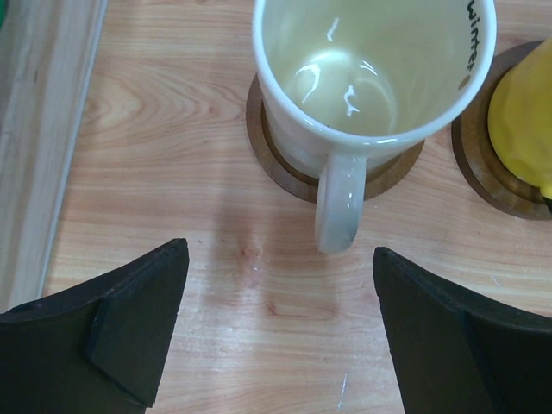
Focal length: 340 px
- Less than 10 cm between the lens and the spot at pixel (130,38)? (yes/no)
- No
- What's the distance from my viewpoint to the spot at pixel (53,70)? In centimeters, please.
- Around 18.2 cm
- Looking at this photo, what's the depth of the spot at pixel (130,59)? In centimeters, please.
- Around 21.6 cm
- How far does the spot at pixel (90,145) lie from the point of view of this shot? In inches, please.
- Around 8.4 in
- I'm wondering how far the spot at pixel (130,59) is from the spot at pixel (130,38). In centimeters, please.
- Around 1.4 cm
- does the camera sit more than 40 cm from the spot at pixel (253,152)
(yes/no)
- No
